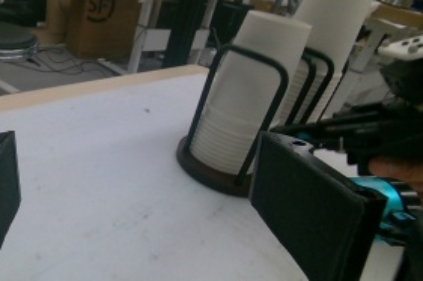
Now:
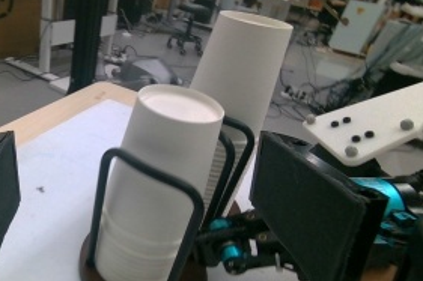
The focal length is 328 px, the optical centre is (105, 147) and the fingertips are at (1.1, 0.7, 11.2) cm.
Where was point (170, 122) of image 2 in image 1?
[273, 24]
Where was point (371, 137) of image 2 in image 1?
out of view
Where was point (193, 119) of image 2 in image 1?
[290, 24]
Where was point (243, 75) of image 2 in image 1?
[331, 18]
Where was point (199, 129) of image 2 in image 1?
[293, 30]
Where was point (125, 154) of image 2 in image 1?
[236, 46]
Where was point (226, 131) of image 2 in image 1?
[312, 58]
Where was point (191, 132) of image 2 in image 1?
[286, 31]
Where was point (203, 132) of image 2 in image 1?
[296, 32]
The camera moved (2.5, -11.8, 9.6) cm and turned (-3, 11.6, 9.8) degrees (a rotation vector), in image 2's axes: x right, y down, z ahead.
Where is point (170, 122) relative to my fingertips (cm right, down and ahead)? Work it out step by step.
Match in image 1: (273, 24)
Lens distortion: small
With the camera's turn undone = (273, 24) rotated by (3, -11.6, -9.8) degrees = (176, -7)
Parallax in y = -7 - 122 = -129 px
Pixels from centre = -7 - 147 = -154 px
Depth = (focal length × move down - pixels from centre × move ahead) / parallax = (328 × (-11.8) - (-154) × 9.6) / (-129) = (-3870.4 - (-1478.4)) / (-129) = -2392 / (-129) = 18.5 cm
Right of the camera = (x - centre x) × depth / focal length = (170 - 105) × 18.5 / 328 = 3.7 cm
Down from the camera = (y - centre y) × depth / focal length = (122 - 147) × 18.5 / 328 = -1.4 cm
Offset = (right, down, depth) - fingertips = (3.7, -1.4, 18.5) - (1.1, 0.7, 11.2) = (2.6, -2.1, 7.3) cm
Between the fingers? no
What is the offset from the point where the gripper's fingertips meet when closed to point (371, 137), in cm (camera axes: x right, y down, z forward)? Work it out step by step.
Match in image 1: out of view, so can't triangulate
Depth ≈ 17.9 cm
Right of the camera ≈ 14.7 cm
Down from the camera ≈ -0.5 cm
Offset = (right, down, depth) - fingertips = (14.7, -0.5, 17.9) - (1.1, 0.7, 11.2) = (13.6, -1.2, 6.7) cm
Between the fingers? no
